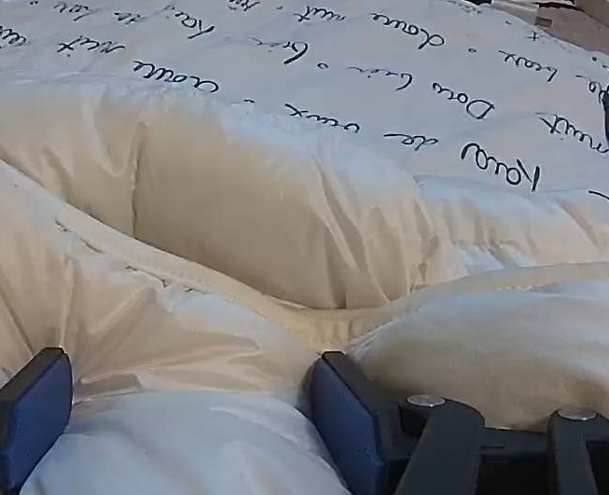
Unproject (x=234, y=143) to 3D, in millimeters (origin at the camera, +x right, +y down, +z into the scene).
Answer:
(-19, -28, 184)

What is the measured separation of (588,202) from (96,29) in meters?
0.274

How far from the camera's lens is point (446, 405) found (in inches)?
3.88

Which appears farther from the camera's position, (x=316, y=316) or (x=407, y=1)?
(x=407, y=1)

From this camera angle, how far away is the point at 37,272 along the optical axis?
0.131 meters

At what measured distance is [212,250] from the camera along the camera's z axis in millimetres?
181

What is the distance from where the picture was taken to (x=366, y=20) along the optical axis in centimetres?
40.5

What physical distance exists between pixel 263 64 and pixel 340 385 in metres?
0.261

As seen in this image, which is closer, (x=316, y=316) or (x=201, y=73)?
(x=316, y=316)

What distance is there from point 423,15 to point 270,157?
282mm

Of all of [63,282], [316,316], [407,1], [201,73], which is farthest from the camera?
[407,1]

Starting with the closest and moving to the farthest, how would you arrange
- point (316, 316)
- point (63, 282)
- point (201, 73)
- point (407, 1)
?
point (63, 282) → point (316, 316) → point (201, 73) → point (407, 1)

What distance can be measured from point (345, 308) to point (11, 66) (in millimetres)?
227

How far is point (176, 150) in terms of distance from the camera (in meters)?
0.183

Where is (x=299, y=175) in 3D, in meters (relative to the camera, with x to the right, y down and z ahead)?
(-0.001, -0.019, 0.182)

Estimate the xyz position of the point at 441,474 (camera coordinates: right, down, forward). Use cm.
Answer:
(1.7, 2.7, 7.9)

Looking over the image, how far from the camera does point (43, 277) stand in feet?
0.429

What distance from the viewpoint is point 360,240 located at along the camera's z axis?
0.181 meters

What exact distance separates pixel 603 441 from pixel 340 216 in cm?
10.6

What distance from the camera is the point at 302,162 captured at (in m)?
0.184

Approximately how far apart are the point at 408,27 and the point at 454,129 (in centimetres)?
11.8

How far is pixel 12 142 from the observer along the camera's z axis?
181 millimetres

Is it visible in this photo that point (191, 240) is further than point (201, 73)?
No
